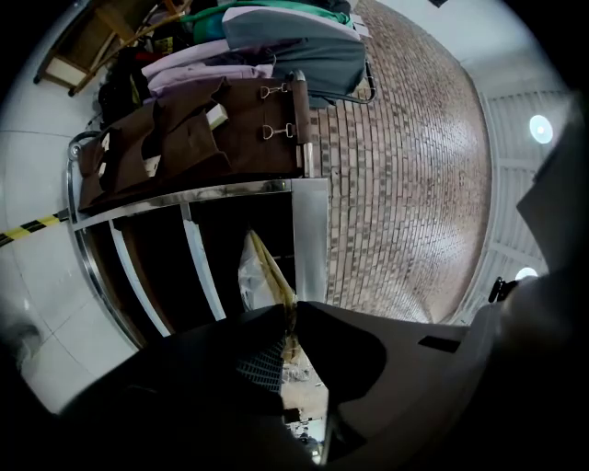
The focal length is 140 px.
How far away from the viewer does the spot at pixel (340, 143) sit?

71.3 cm.

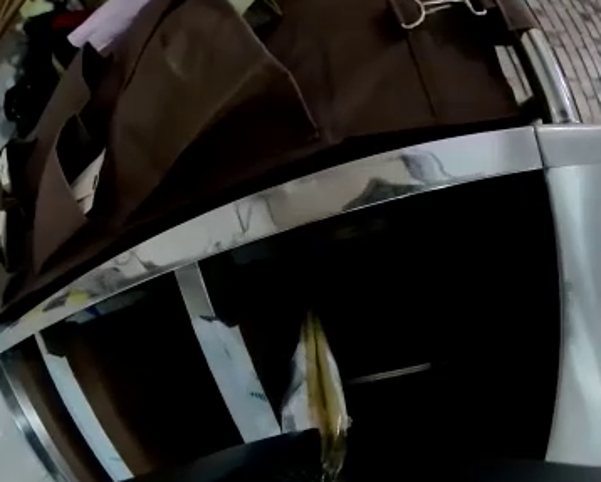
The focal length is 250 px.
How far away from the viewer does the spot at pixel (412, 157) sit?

12.4 cm.

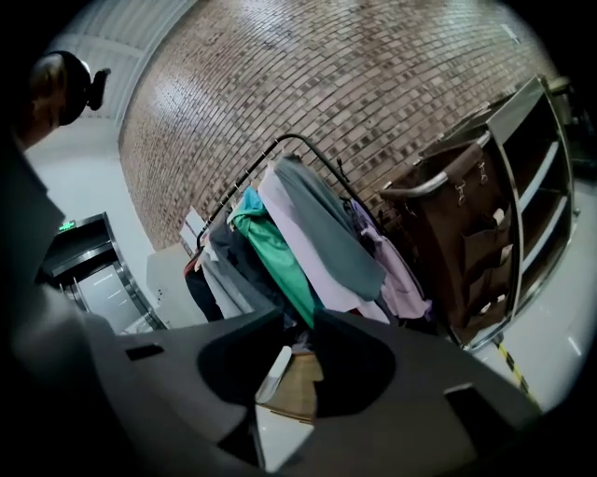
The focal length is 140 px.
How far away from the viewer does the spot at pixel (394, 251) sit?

44.6 cm.

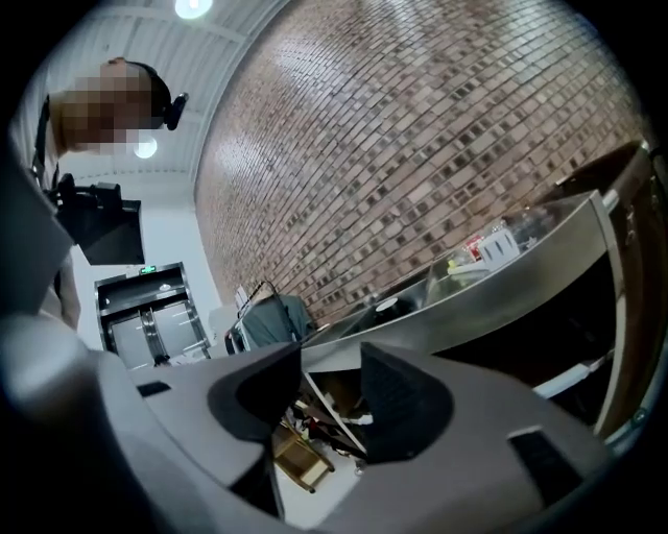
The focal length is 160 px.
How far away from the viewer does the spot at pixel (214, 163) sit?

193.8 cm.

